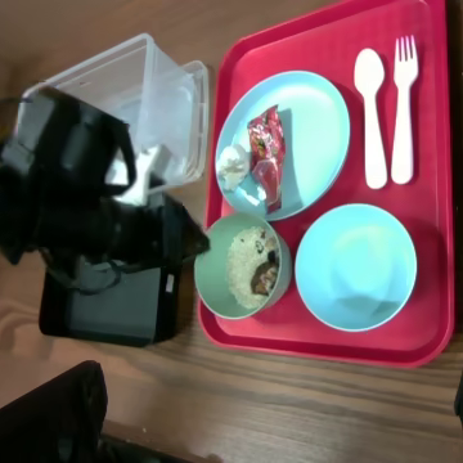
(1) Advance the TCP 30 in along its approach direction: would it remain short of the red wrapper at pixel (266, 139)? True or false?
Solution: False
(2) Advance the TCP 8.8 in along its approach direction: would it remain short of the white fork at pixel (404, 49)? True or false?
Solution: True
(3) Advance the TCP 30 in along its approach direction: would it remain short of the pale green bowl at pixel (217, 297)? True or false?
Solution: False
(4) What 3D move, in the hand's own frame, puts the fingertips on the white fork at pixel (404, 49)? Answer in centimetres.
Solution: Right: 12.8 cm; up: 6.3 cm; forward: 41.2 cm
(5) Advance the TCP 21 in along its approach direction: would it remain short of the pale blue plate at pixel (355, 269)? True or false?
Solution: False
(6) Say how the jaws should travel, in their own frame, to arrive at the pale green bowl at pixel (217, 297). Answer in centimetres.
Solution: Left: 7.8 cm; down: 20.9 cm; forward: 34.9 cm
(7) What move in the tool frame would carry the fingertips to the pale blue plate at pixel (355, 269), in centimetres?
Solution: Right: 7.5 cm; down: 14.5 cm; forward: 30.6 cm
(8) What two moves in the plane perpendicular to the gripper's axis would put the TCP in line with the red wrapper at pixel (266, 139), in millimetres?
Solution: Left: 21 mm; down: 40 mm
